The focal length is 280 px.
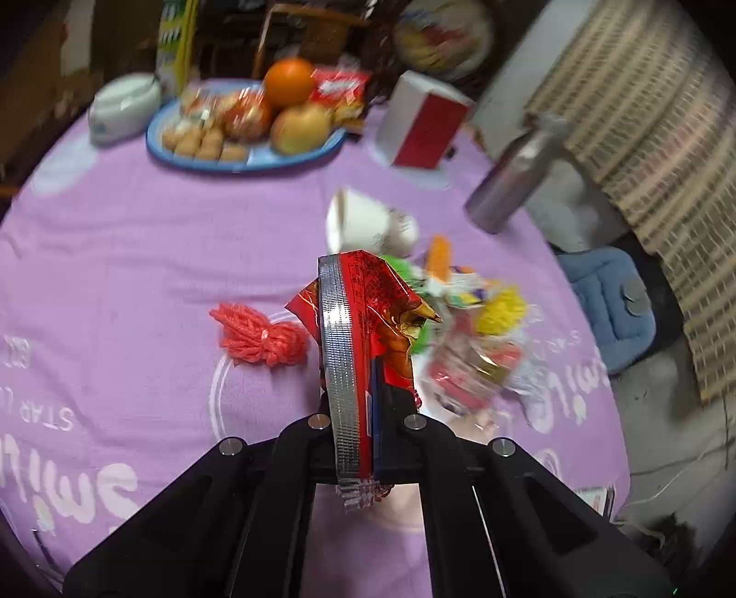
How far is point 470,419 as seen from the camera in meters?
0.23

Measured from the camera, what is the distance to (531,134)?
279 mm

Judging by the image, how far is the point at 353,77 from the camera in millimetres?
347

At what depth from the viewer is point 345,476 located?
0.219ft

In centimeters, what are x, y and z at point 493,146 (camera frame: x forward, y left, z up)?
(130.1, -69.0, 82.8)

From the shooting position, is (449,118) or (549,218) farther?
(549,218)

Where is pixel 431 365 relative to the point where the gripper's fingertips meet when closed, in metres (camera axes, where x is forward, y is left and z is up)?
(0.080, -0.049, -0.018)

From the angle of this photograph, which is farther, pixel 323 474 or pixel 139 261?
pixel 139 261

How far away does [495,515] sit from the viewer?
1.95 inches

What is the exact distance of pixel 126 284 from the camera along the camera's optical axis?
180 millimetres

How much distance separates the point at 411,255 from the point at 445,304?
4.12 inches

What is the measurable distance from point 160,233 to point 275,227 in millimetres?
120

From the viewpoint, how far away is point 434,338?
8.49 inches

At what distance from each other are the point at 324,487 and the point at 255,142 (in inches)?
15.90

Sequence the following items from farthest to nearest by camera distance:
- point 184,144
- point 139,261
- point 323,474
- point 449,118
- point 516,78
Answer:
point 516,78, point 449,118, point 184,144, point 139,261, point 323,474

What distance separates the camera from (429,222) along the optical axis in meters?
0.35

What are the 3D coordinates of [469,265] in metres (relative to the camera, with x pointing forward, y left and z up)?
(0.338, -0.125, 0.039)

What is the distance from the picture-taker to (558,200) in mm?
1001

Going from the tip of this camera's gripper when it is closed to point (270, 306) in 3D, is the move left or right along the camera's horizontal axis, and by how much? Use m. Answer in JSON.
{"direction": "left", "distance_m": 0.080}

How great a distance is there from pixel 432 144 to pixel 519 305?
28.4cm

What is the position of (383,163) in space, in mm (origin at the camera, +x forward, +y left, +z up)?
(399, -22, 202)

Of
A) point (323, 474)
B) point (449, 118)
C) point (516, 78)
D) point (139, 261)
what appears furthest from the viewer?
point (516, 78)

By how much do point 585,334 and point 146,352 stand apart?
0.55m

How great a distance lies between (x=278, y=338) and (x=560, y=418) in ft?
1.06

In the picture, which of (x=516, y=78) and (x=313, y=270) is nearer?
(x=313, y=270)

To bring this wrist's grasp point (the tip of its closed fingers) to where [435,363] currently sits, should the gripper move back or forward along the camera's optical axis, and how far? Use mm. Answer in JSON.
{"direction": "forward", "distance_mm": 75}

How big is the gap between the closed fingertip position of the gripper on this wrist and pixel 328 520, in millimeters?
125
